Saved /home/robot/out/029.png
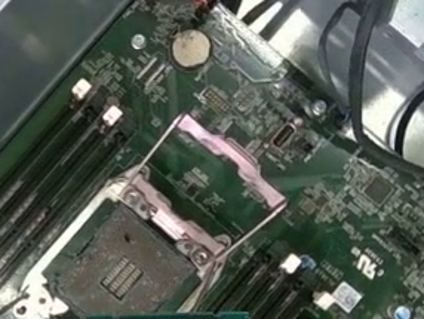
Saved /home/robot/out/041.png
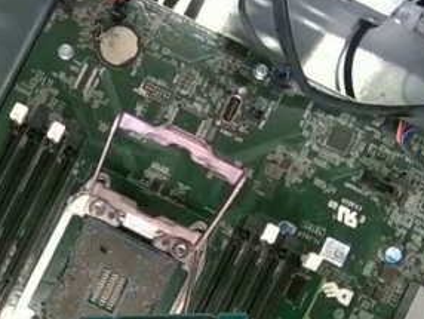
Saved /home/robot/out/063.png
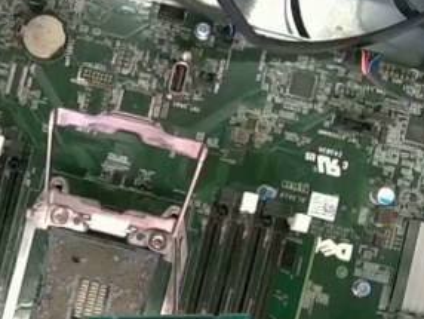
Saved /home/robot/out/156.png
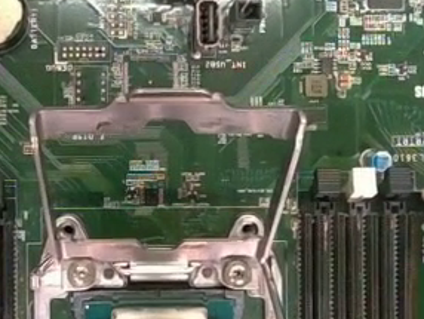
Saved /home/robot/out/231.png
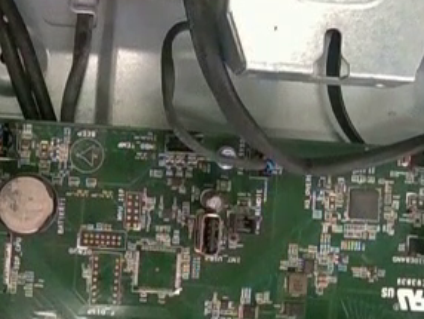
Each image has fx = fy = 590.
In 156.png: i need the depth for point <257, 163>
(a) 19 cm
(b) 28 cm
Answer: (a)
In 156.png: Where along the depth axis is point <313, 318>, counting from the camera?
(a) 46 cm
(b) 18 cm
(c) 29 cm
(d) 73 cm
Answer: (b)
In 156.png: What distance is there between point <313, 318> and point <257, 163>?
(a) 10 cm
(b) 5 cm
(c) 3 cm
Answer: (b)
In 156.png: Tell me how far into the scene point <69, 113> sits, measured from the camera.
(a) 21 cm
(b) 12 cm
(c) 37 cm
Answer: (b)
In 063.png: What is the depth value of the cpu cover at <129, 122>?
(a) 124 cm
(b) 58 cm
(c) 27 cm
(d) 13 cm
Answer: (c)
